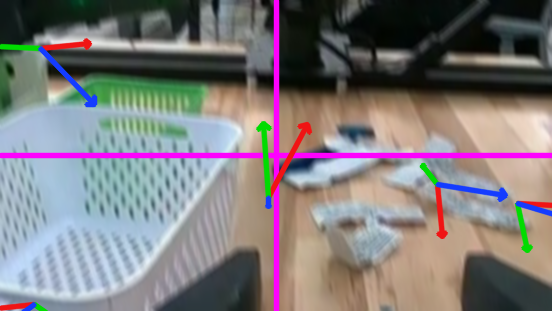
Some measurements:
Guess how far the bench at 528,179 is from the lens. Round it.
50 centimetres.
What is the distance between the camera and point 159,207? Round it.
42 centimetres.
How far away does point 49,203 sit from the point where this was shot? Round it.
42 centimetres.
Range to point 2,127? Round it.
38 centimetres.
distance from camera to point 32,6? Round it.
42 centimetres.
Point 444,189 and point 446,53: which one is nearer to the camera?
Point 444,189.
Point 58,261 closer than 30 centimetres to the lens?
No.
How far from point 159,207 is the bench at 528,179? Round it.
30 centimetres.
